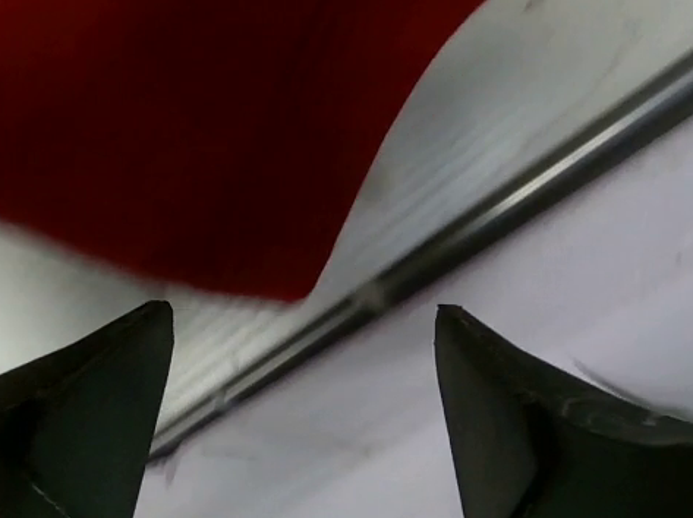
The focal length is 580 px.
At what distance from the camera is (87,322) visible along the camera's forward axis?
0.14 meters

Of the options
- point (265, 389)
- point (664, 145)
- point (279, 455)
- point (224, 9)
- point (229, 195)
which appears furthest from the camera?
point (279, 455)

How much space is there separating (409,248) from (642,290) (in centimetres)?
11.0

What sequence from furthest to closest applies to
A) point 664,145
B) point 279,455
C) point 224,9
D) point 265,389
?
point 279,455, point 265,389, point 664,145, point 224,9

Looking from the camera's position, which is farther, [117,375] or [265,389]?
[265,389]

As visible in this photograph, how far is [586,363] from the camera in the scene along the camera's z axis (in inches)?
10.23

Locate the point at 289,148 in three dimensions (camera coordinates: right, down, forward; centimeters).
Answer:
(-1.2, -2.3, 12.1)

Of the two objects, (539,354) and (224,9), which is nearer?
(224,9)

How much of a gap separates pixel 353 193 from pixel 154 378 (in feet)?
0.21

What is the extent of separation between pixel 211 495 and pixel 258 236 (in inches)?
5.90

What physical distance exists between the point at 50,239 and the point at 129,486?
55mm

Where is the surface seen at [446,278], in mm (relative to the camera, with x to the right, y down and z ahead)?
(29, 6, 172)

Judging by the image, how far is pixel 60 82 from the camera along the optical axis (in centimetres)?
9.6

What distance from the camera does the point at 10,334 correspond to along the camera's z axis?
138 millimetres

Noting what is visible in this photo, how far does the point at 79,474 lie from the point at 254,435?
118 millimetres

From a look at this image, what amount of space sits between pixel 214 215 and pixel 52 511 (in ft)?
0.22

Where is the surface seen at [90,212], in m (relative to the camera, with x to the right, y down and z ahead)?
(-0.053, -0.010, 0.117)

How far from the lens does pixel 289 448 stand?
228mm

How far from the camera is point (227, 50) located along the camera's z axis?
0.330 ft

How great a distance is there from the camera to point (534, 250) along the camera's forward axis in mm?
173

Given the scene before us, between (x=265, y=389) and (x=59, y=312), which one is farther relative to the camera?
(x=265, y=389)

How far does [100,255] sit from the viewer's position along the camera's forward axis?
126 mm

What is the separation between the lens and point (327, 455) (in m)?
0.24
